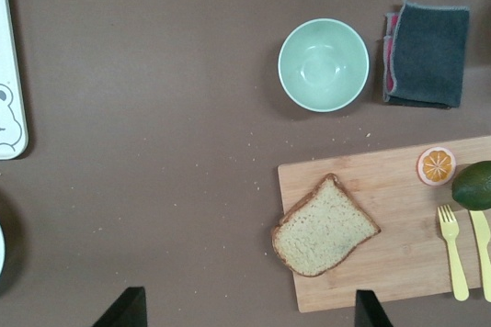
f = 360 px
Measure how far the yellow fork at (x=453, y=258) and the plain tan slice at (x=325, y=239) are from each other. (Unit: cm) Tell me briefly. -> Just about 20.3 cm.
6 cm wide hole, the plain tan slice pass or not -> no
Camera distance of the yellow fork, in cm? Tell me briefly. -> 54.5 cm or so.
